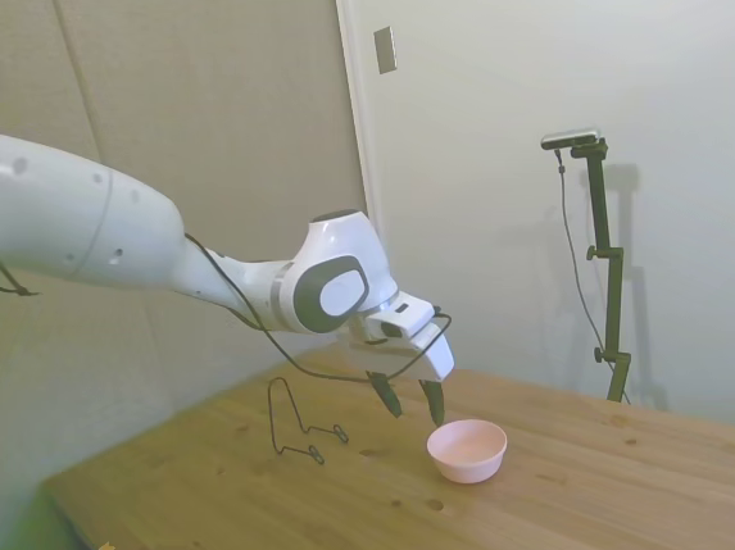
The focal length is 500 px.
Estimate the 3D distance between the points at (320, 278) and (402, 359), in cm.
19.1
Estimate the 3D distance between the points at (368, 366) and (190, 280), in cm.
29.7
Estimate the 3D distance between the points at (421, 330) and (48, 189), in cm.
43.4
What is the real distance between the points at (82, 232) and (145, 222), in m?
0.05
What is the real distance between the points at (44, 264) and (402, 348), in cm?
42.4
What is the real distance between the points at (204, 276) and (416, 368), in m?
0.30
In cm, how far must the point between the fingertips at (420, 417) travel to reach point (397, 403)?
4.6
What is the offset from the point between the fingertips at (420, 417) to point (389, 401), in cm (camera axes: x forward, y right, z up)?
1.1, -4.9, 2.2
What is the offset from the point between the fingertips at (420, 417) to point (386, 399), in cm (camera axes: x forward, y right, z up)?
1.1, -5.3, 2.6
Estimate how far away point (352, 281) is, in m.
0.62
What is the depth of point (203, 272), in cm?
61.0
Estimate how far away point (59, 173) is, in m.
0.41
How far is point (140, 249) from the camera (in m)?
0.45
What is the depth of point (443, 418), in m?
0.76
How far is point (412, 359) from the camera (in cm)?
70.2
